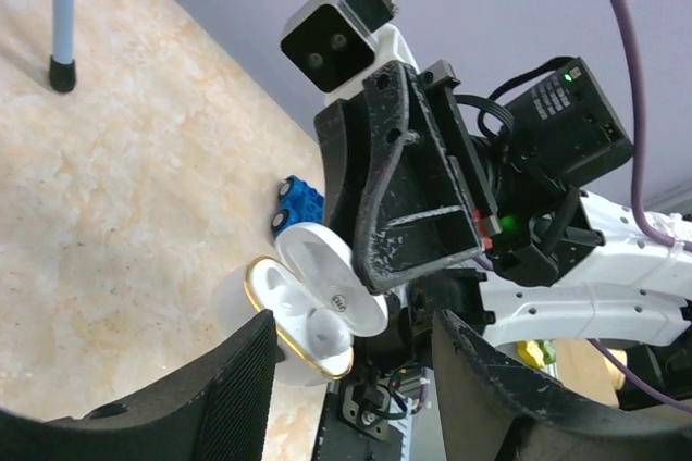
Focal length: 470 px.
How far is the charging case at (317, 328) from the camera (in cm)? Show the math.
True size ≈ 5.2 cm
Opposite edges: (261, 258), (349, 368)
Size in pixels = √((349 - 261)² + (368 - 258)²) = 141 px
Depth = focal length · true size / size in pixels = 470 · 5.2 / 141 = 17.3 cm
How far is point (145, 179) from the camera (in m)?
0.410
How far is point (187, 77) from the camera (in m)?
0.503
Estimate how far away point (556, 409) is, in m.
0.077
